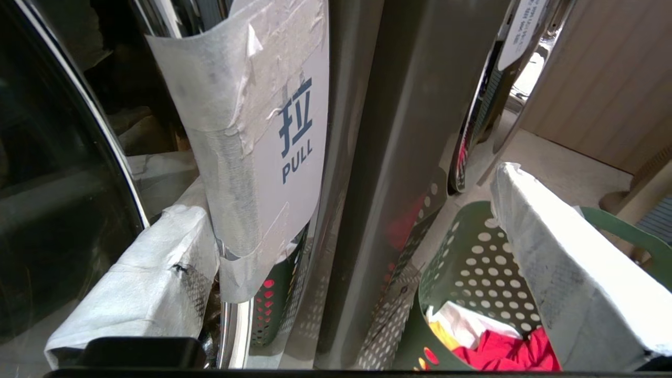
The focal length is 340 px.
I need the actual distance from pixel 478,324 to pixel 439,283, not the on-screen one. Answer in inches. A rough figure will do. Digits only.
3
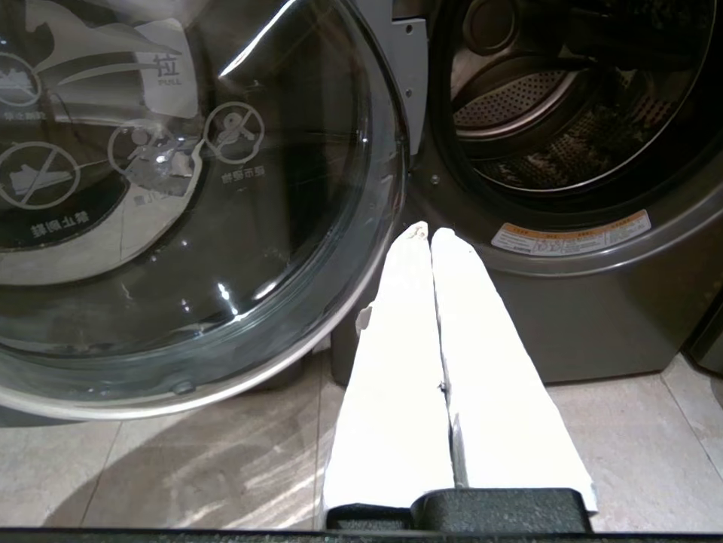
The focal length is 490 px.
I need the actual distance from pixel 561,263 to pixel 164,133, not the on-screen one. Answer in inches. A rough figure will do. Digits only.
22
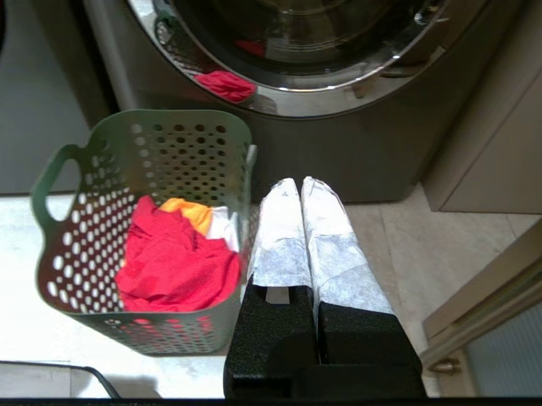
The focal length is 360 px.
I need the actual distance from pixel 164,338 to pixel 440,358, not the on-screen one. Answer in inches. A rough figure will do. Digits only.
17
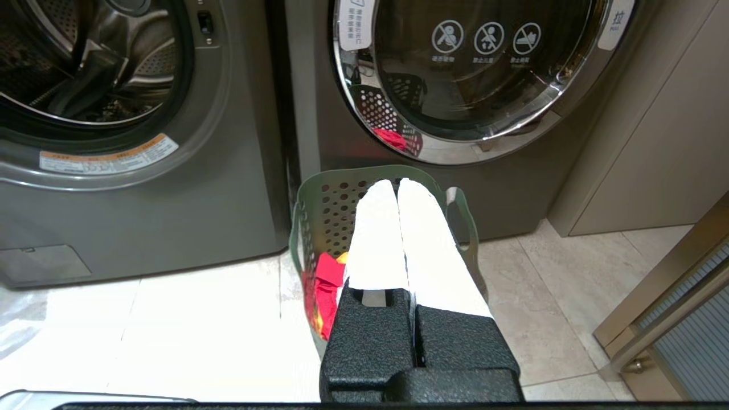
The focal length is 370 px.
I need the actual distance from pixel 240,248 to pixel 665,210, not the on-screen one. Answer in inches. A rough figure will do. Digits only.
46
